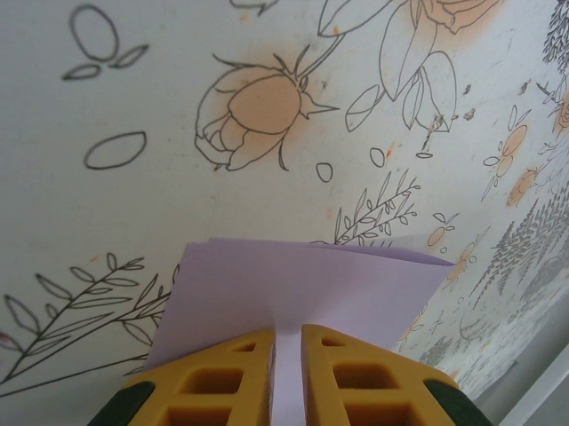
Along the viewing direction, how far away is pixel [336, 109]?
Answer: 2.6 inches
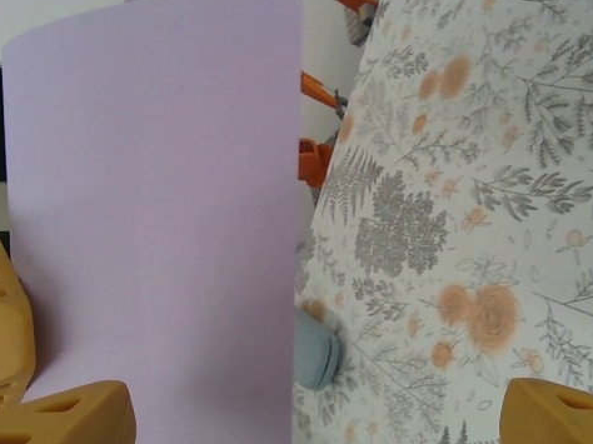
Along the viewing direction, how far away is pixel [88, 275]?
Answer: 4.7 inches
